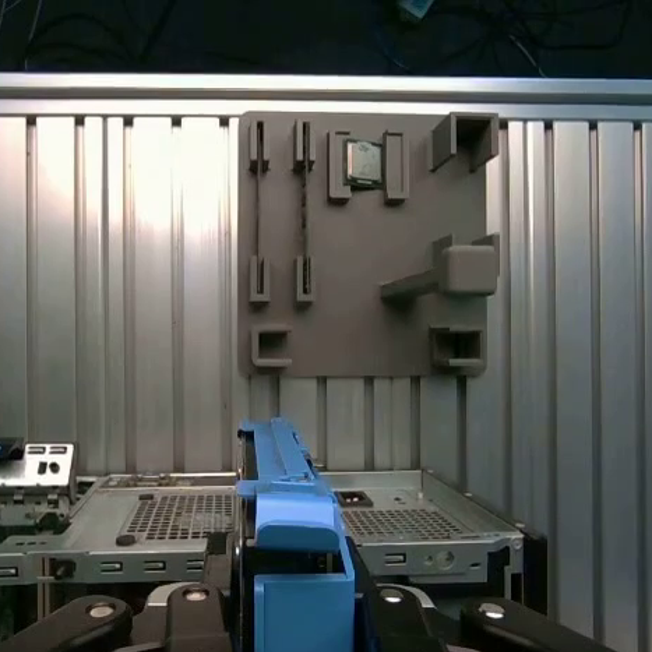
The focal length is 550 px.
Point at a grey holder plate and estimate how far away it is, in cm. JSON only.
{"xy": [319, 317], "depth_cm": 45.6}
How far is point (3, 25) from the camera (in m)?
1.292
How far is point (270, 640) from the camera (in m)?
0.112
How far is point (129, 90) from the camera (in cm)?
45.9
